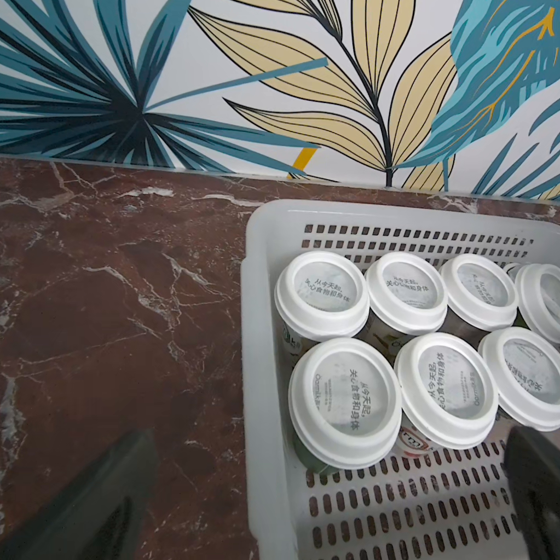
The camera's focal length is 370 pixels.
<question>Distance from the jaw tips to the basket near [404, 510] along the approach axis?</question>
<answer>About 8.8 cm, forward only.</answer>
<question>Q: in the gripper's frame, how should the end effector translate to align with the basket?</question>
<answer>Slide 5.4 cm right and 19.5 cm down.</answer>
